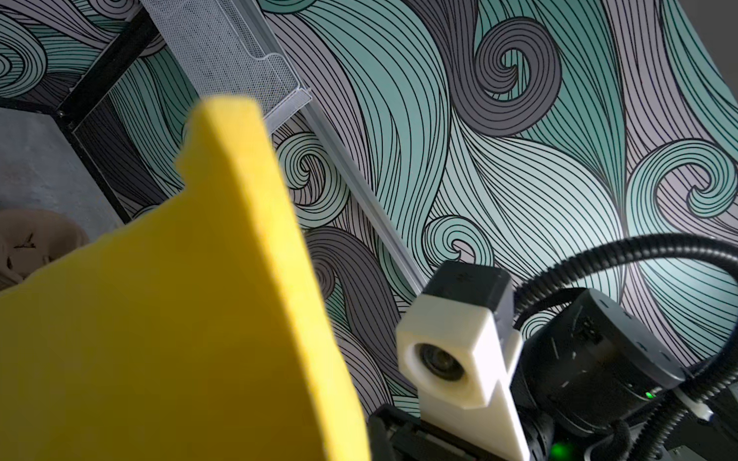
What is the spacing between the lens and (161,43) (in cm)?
62.7

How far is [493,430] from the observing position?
0.148 m

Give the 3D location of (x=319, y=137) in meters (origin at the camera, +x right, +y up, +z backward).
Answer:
(-0.090, 0.156, -0.600)

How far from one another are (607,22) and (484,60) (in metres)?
0.174

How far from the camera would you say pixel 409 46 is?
1.843 ft

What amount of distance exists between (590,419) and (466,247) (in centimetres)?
42.1

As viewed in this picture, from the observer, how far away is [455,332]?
0.409ft

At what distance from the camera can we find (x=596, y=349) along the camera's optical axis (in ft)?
0.603

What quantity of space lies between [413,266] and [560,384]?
1.379 feet

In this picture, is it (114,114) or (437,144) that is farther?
(114,114)

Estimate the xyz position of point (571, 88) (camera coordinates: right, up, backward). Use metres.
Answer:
(0.314, 0.207, -0.532)

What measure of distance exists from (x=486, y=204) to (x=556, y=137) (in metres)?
0.144

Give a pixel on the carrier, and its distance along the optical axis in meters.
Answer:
(26, 251), 0.422 meters

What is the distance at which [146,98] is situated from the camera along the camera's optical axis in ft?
2.133

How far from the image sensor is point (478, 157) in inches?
22.52

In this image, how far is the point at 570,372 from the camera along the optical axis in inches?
7.55

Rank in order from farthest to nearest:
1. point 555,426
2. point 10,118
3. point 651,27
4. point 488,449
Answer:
point 10,118
point 651,27
point 555,426
point 488,449
